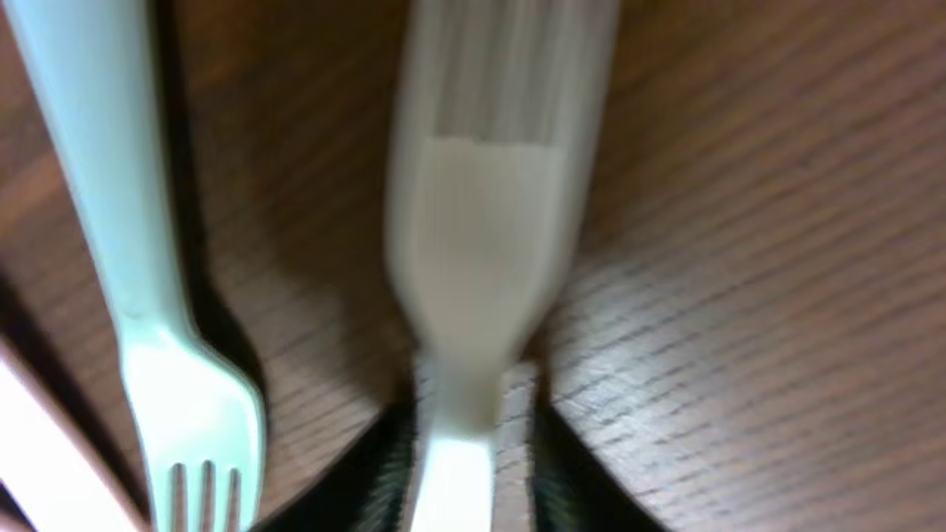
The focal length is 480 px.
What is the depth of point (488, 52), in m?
0.065
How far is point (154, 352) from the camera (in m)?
0.087
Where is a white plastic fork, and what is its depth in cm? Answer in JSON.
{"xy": [504, 82], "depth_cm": 6.6}
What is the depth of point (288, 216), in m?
0.080
